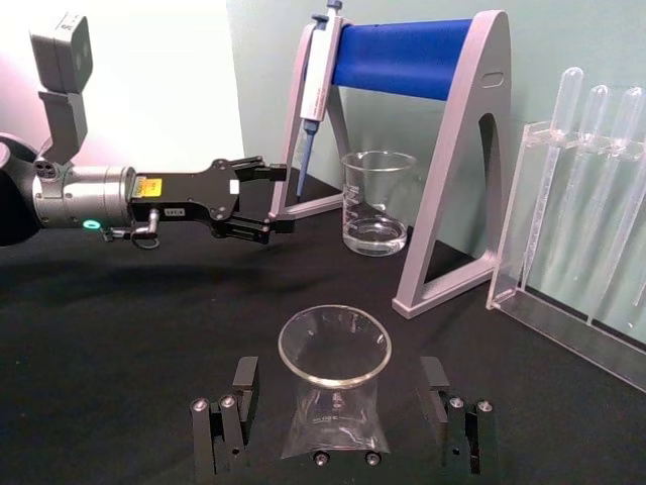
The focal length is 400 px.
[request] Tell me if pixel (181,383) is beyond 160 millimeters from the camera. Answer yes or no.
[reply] Yes.
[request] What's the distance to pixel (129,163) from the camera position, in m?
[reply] 0.947 meters.
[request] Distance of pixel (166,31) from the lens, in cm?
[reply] 87.1 centimeters.
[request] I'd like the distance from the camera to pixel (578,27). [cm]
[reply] 34.3 centimeters.
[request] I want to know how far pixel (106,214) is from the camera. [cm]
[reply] 34.7 centimeters.
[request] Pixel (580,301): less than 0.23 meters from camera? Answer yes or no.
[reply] No.
